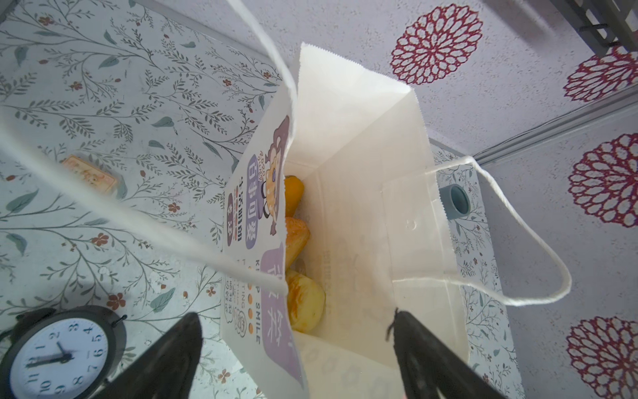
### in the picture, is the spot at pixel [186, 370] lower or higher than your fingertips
lower

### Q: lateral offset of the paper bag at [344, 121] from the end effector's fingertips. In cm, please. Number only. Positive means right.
+4.9

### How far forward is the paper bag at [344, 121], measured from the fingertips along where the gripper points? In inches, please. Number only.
7.1

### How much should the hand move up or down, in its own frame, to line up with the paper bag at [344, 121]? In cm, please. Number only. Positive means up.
+5.0

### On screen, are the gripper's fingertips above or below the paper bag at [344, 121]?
below

